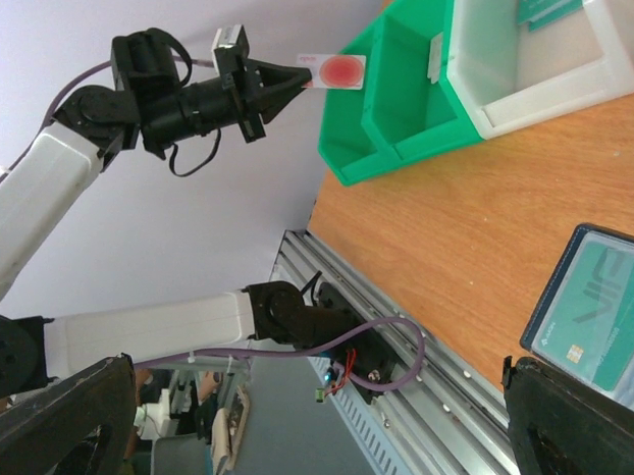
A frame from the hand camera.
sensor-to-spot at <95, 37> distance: 57.1 cm.
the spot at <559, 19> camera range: 33.9 cm.
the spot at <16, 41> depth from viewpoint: 53.8 cm.
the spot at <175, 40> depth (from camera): 47.8 cm.
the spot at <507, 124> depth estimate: 32.9 cm.
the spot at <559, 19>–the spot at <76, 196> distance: 47.6 cm.
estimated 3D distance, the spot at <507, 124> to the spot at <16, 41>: 62.8 cm.
